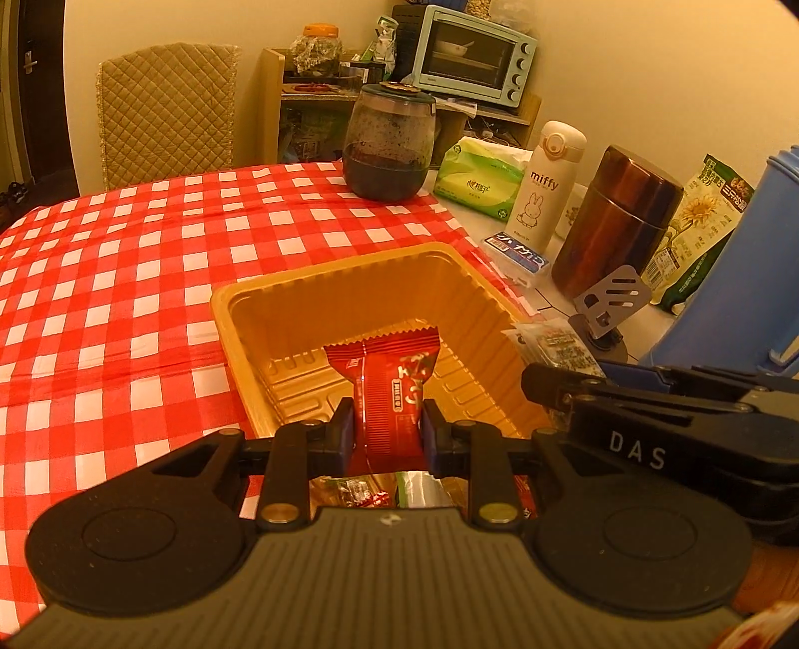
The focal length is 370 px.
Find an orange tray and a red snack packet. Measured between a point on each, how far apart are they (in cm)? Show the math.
Orange tray: at (275, 321), depth: about 26.8 cm
Red snack packet: at (389, 368), depth: about 14.5 cm
Difference across the image: about 8.6 cm
Depth difference = 26.8 - 14.5 = 12.3 cm
Distance = sqrt(difference across the image^2 + depth difference^2) = sqrt(8.6^2 + 12.3^2) = 15.0 cm
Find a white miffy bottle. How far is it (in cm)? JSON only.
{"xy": [550, 172], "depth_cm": 41.1}
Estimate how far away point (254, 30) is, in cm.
89.2
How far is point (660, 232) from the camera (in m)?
0.34
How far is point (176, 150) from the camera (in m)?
0.88
